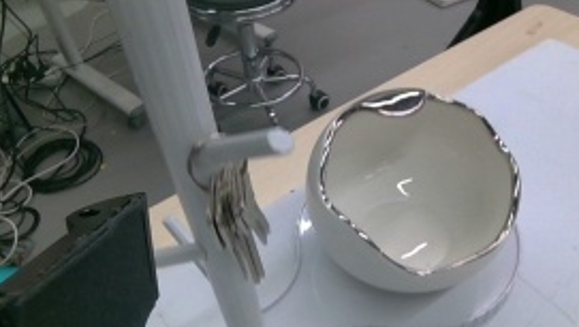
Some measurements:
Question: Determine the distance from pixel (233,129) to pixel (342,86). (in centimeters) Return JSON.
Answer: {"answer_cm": 42.5}

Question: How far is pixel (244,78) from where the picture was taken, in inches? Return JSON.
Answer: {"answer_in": 58.6}

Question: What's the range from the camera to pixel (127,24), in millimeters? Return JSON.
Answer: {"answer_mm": 127}

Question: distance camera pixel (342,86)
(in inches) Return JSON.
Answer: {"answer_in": 64.6}

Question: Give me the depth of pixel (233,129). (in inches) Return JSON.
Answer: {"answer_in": 58.7}

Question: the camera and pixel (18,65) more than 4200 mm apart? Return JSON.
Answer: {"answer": false}

